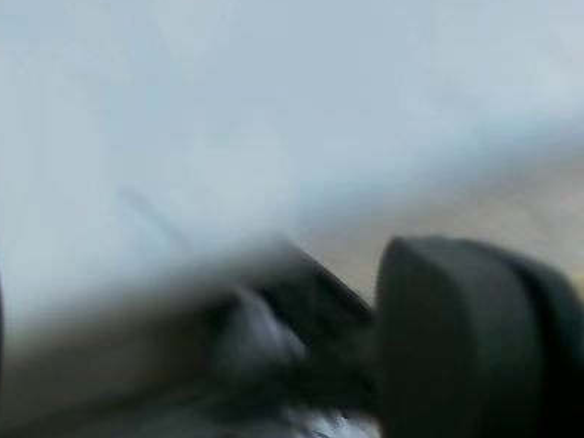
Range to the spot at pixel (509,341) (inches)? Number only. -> 3.2
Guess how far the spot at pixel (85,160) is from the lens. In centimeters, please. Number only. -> 14.5
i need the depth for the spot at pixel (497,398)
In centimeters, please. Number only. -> 8.0
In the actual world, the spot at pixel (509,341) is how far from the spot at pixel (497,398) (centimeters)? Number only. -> 0.6
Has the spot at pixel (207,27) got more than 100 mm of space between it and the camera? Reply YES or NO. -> YES
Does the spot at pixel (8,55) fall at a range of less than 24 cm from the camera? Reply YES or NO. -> YES
